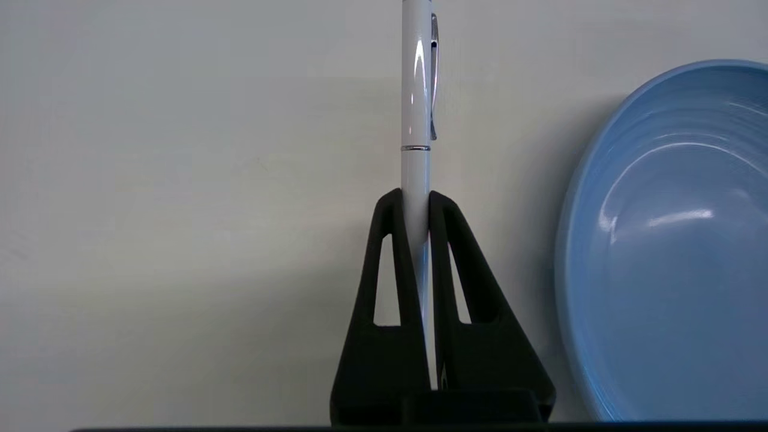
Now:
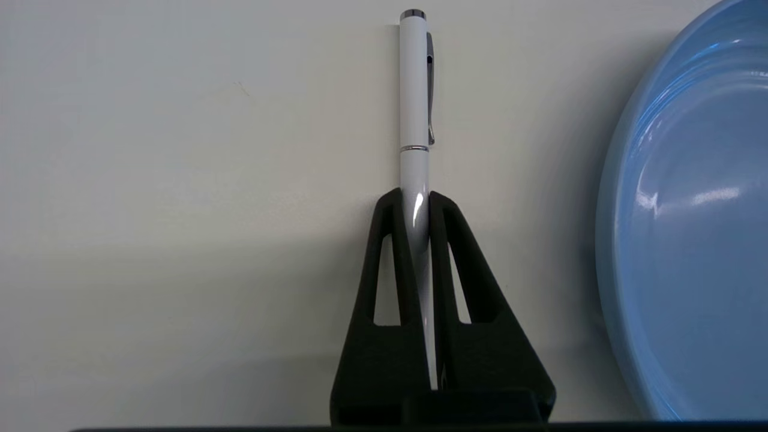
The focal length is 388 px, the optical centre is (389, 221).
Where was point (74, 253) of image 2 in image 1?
[123, 300]
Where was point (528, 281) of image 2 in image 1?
hidden
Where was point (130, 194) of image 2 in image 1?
[168, 249]
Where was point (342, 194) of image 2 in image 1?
[343, 243]
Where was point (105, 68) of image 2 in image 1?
[149, 146]
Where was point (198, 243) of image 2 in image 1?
[224, 289]
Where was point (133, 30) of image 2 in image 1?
[171, 114]
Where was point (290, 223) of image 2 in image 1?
[300, 269]
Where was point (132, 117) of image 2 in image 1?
[170, 185]
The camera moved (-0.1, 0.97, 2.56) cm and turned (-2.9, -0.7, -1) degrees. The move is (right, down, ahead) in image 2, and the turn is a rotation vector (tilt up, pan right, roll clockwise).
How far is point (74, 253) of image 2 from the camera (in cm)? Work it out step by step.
Same point in image 1: (123, 300)
Lens distortion: small
With the camera's turn undone = (123, 300) rotated by (2.9, 0.7, 1) degrees = (131, 275)
Disparity in x = 131 - 74 = 57 px
Pixels from centre = 131 - 389 = -258 px
Depth = (focal length × move right - pixels from centre × move ahead) / disparity = (388 × (-0.1) - (-258) × 2.56) / 57 = (-38.8 - (-660.48)) / 57 = 621.68 / 57 = 10.9 cm
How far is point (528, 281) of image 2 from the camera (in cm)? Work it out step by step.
Same point in image 1: hidden, so can't triangulate
Depth by eye ≈ 13.7 cm
